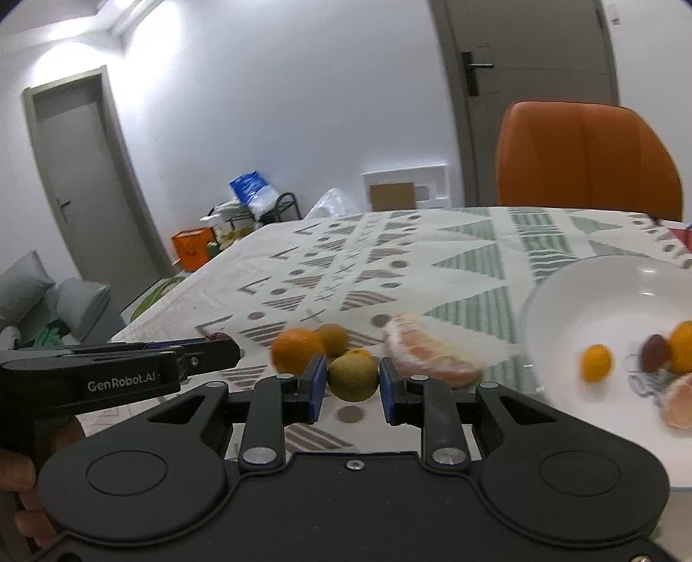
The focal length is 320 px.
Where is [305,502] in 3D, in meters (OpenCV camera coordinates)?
(-0.008, 0.036, 0.045)

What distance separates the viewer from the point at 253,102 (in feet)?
5.42

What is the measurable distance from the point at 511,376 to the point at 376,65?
1.64m

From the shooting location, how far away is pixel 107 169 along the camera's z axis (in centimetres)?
192.4

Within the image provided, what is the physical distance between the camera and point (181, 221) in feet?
7.87

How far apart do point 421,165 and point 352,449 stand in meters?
1.60

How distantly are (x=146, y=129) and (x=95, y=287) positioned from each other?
1567 mm

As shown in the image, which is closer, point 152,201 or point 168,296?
point 168,296

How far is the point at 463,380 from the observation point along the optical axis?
0.19 metres

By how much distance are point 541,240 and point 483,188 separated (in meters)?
1.34

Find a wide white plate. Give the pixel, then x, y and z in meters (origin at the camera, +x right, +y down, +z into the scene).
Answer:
(562, 303), at (0.150, 0.013, 0.199)

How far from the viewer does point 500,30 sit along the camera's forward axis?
3.376 ft

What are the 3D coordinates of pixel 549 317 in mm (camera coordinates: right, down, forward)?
(130, 21, 189)

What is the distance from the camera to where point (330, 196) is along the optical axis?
1666mm

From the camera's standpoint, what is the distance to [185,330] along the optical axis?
12.68 inches

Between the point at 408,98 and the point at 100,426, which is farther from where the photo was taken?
the point at 408,98

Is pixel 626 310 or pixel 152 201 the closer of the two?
pixel 626 310

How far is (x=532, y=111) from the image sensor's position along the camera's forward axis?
21.10 inches
